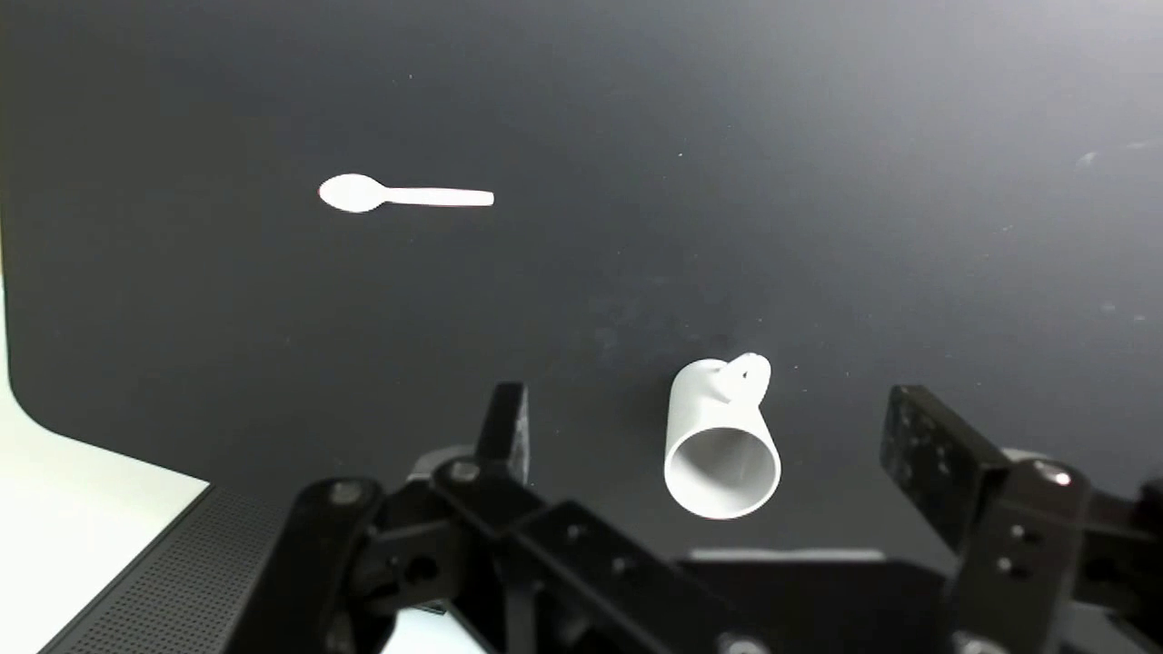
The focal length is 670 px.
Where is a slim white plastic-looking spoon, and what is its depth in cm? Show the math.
Pixel: (352, 192)
Edge pixels: (319, 193), (492, 193)
Apparent size = 492 - 319 = 173 px
Actual size: about 15.2 cm
Depth = focal length * actual size / apparent size = 670 * 15.2 / 173 = 58.9 cm
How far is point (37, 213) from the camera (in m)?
0.617
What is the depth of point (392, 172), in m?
0.568
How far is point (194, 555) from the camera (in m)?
1.110
